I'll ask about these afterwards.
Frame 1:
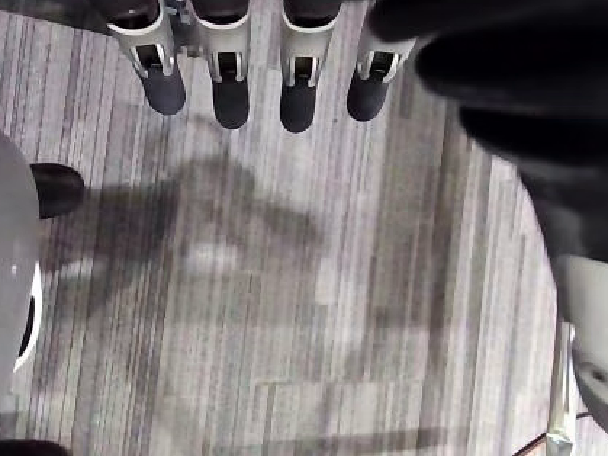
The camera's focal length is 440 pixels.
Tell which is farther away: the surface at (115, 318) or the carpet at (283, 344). the carpet at (283, 344)
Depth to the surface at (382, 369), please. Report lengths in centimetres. 71.9 centimeters
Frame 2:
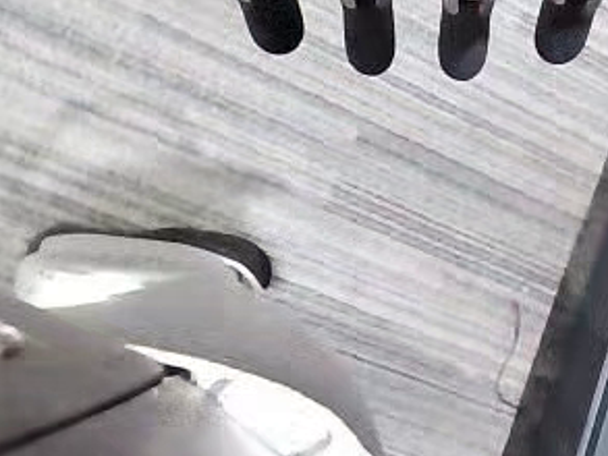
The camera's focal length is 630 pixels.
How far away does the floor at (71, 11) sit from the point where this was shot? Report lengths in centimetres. 55.9 centimeters
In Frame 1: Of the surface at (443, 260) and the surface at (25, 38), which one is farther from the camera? the surface at (443, 260)
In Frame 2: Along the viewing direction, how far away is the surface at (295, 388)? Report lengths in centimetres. 22.0 centimeters
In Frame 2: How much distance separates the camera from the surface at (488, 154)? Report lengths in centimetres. 57.8 centimeters
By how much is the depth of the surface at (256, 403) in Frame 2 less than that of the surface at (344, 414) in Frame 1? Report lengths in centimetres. 48.4 centimeters
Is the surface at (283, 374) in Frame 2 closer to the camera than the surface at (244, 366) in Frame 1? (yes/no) yes
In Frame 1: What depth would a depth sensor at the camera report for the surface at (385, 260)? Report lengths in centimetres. 71.5 centimeters
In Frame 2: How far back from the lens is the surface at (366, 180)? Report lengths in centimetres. 57.1 centimeters
